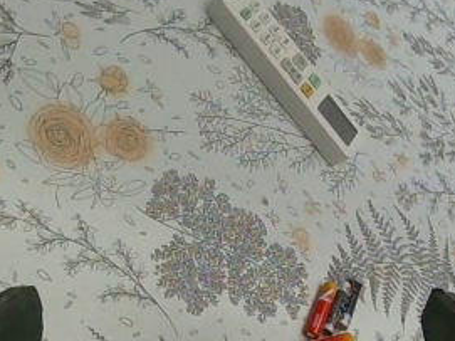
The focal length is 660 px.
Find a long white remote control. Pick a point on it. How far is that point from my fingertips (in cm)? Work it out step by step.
Where the fingertips would meet: at (232, 306), depth ≈ 14.9 cm
Long white remote control: at (239, 10), depth ≈ 46.3 cm
Ahead = object depth - fingertip depth = 46.3 - 14.9 = 31.4 cm
Right of the fingertips ≈ 0.2 cm
Down from the fingertips ≈ -16.9 cm
Straight-line distance = √(ahead² + right² + down²) = √(31.4² + 0.2² + (-16.9)²) = 35.7 cm
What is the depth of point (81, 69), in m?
0.39
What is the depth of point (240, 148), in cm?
45.0
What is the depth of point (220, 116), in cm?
44.7
